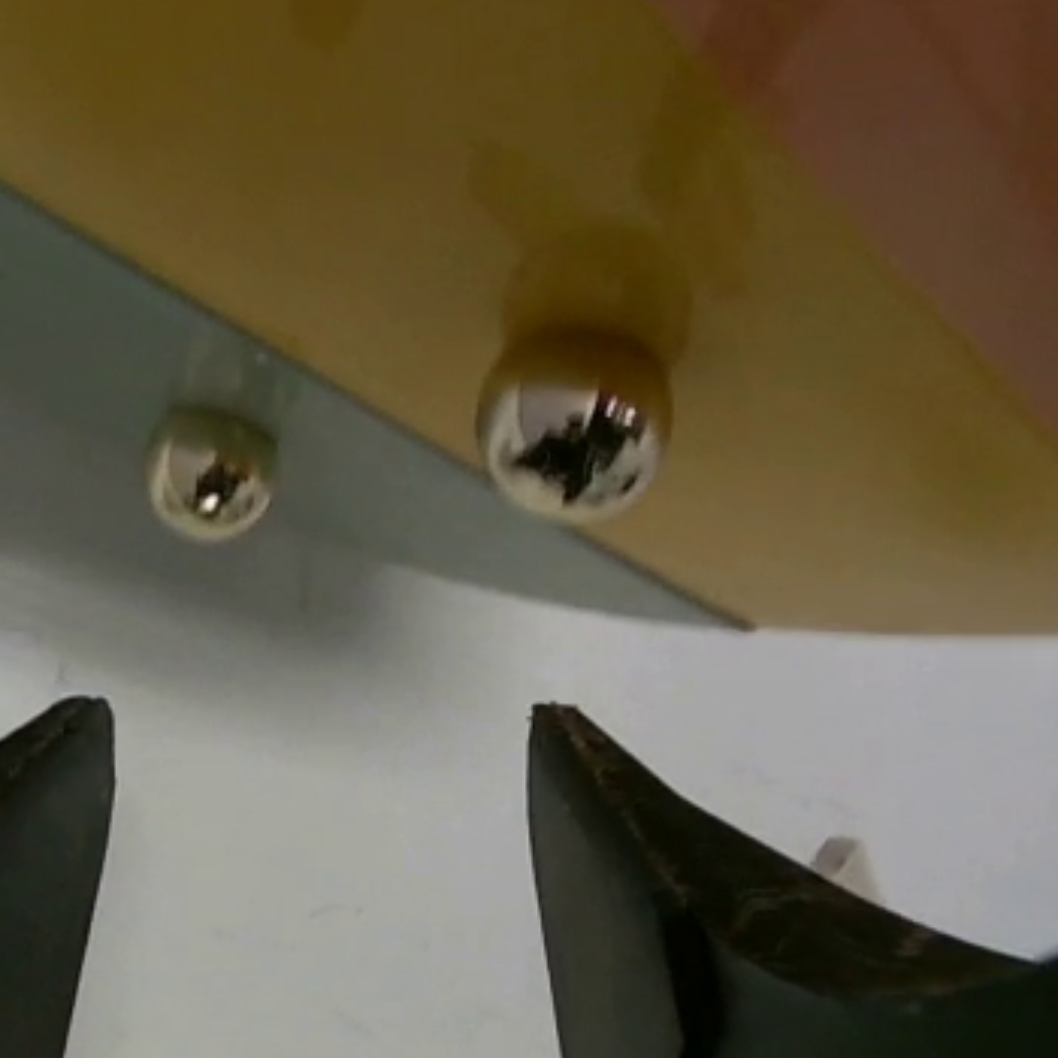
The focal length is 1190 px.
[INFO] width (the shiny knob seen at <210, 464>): 2 centimetres
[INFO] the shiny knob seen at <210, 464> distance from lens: 19 centimetres
